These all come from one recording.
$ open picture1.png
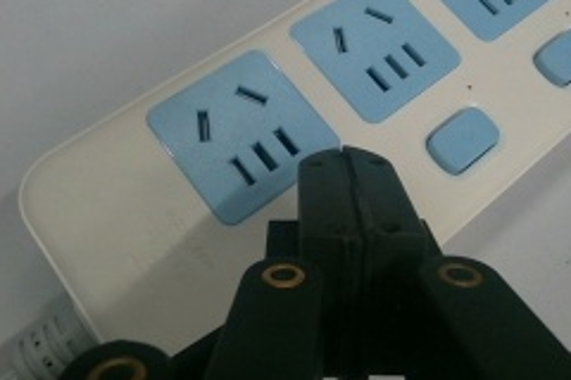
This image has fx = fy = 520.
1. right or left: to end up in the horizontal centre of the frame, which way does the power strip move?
left
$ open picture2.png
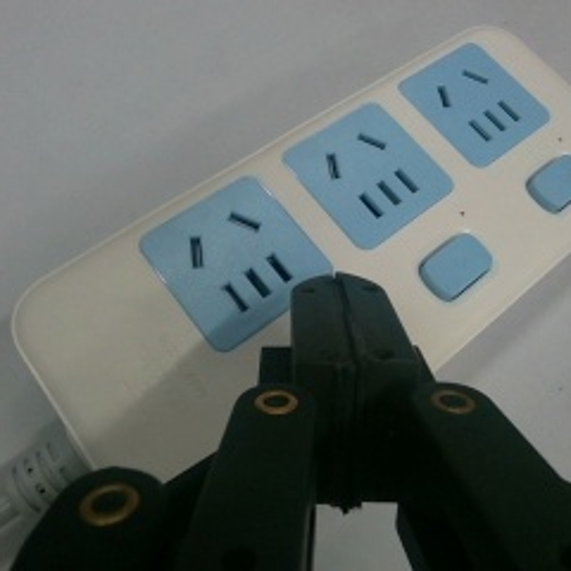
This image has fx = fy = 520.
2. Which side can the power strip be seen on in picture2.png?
right
